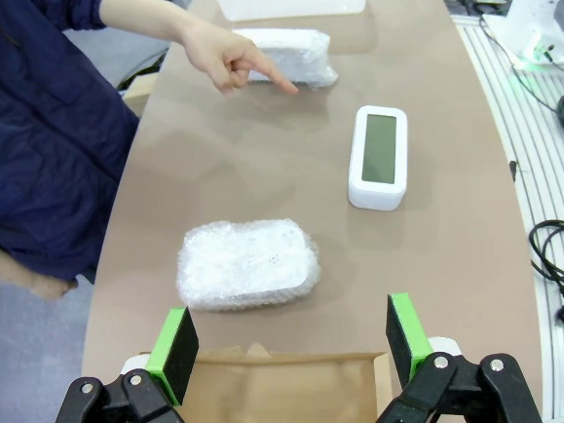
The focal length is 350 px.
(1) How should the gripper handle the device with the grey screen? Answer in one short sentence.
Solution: Grip it gently by the sides of its casing and avoid pressing on the screen.
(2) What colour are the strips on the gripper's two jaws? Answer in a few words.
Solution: Bright green
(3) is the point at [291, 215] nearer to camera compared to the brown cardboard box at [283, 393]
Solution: No
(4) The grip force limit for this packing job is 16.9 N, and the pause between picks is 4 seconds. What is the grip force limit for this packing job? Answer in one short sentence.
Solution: The grip force limit is 16.9 N.
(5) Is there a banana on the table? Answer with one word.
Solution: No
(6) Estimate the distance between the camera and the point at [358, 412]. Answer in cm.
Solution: 33.9 cm
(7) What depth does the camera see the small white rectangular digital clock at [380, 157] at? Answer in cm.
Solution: 42.6 cm
